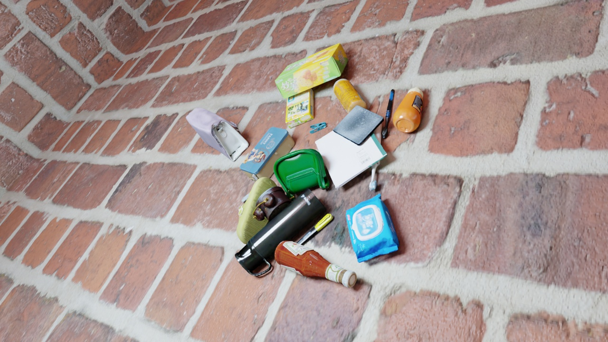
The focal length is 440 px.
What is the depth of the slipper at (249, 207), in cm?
114.9
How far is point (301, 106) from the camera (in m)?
1.37
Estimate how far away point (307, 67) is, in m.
1.37
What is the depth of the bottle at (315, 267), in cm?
94.7
